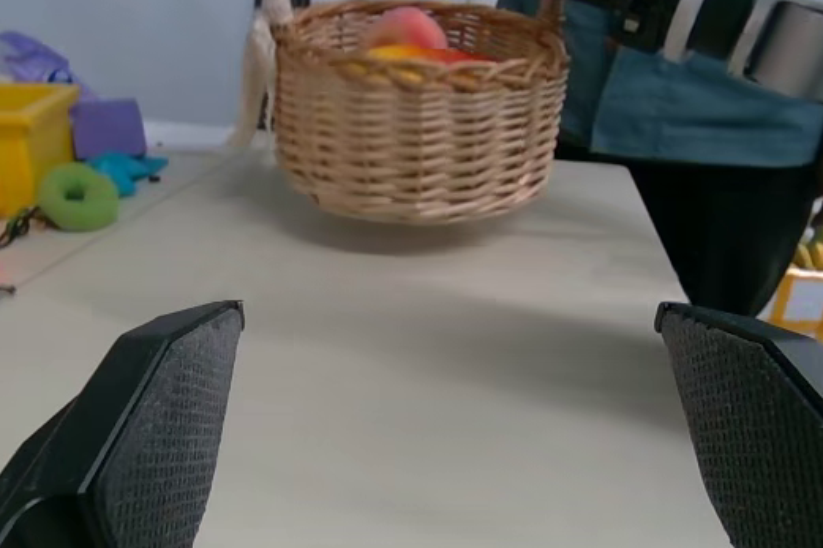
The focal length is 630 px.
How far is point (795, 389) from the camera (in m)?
0.070
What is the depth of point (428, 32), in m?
0.453
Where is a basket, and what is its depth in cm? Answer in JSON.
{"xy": [419, 135], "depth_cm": 35.1}
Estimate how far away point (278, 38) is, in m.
0.377
